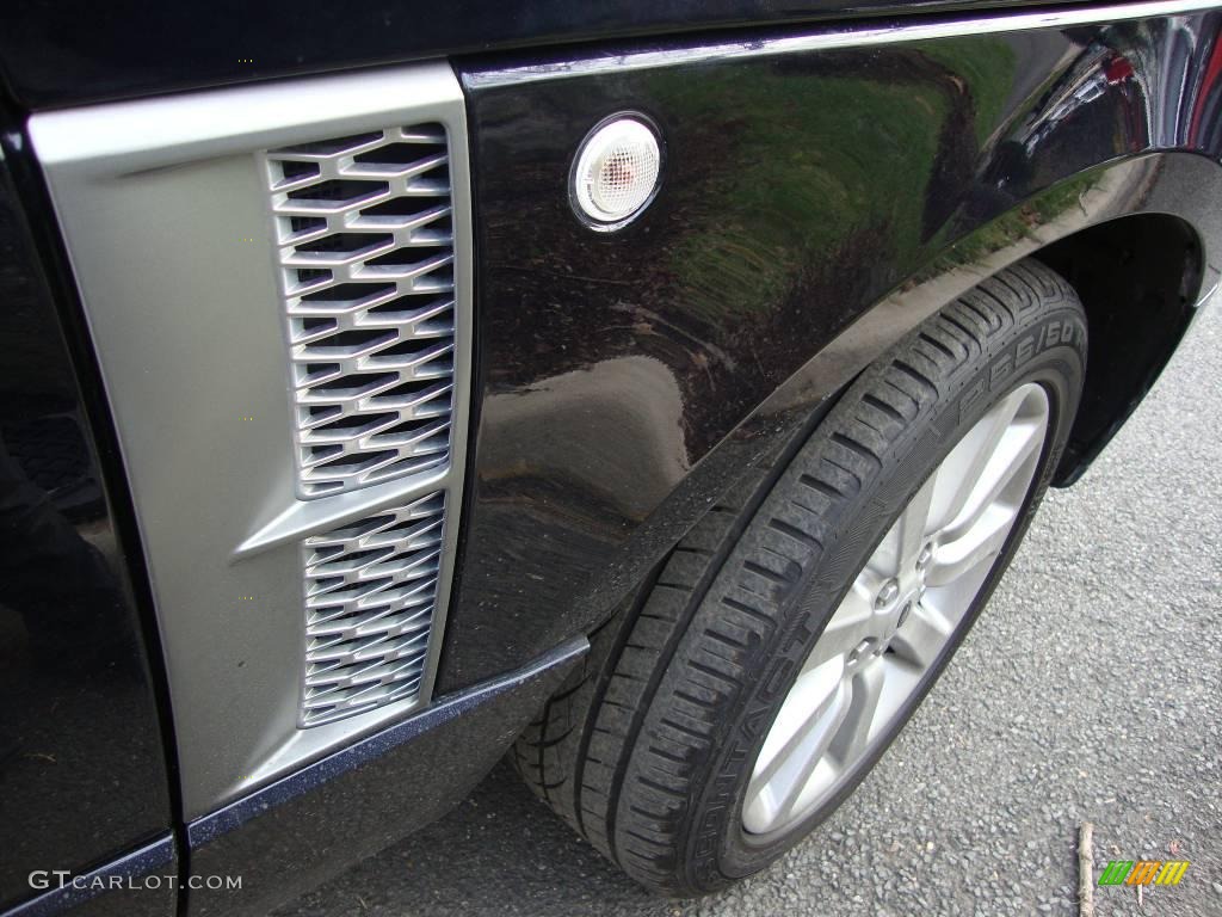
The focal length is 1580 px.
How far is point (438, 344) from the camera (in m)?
0.973
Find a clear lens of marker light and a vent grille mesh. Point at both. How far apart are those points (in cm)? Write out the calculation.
Clear lens of marker light: pixel (616, 171), depth ≈ 97.0 cm
Vent grille mesh: pixel (369, 303), depth ≈ 94.0 cm
Difference in the image plane ≈ 17.0 cm
Depth difference = 97.0 − 94.0 = 3.0 cm
Distance = √(difference in the image plane² + depth difference²) = √(17.0² + 3.0²) = 17.3 cm
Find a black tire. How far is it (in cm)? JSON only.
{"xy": [782, 594], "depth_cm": 125.9}
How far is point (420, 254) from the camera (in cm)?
94.8
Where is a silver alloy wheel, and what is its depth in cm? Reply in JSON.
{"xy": [898, 614], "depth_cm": 153.4}
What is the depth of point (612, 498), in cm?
108.5
